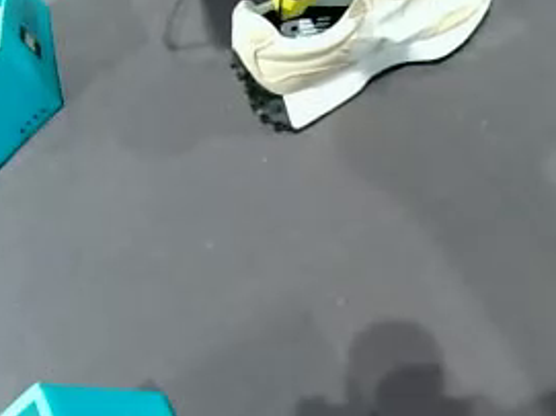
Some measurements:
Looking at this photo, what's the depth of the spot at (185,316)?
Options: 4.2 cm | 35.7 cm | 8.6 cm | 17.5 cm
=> 35.7 cm
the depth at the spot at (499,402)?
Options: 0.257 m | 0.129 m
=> 0.257 m
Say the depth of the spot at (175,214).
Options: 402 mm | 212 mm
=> 402 mm
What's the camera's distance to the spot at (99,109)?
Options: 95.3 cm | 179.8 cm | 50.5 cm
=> 50.5 cm
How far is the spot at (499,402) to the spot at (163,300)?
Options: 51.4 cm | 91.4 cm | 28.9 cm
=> 28.9 cm
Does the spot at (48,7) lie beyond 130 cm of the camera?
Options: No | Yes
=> No
